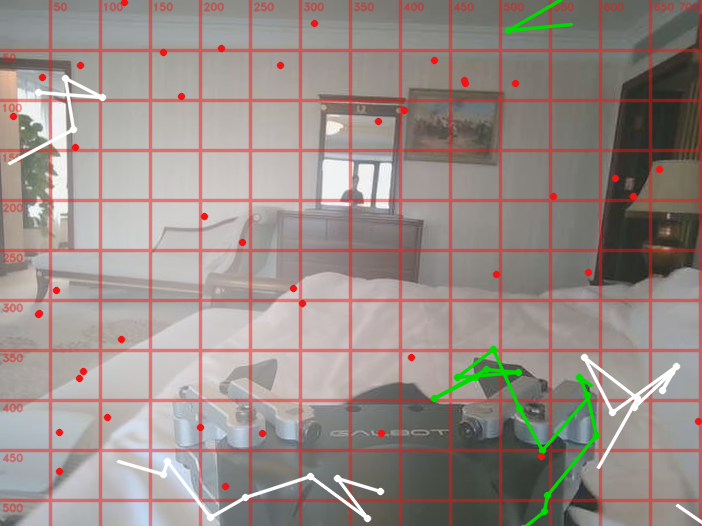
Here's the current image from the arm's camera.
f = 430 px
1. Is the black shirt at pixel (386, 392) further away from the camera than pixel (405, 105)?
no
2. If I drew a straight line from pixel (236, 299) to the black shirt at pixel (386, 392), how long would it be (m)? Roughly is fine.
3.4 m
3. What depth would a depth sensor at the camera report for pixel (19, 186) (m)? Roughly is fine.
4.6 m
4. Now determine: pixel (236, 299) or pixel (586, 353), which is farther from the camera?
pixel (236, 299)
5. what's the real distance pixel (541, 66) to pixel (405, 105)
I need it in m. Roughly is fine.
1.2 m
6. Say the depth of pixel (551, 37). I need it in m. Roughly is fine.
3.5 m
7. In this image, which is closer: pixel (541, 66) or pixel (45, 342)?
pixel (45, 342)
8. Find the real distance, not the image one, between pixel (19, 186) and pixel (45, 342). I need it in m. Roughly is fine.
2.9 m
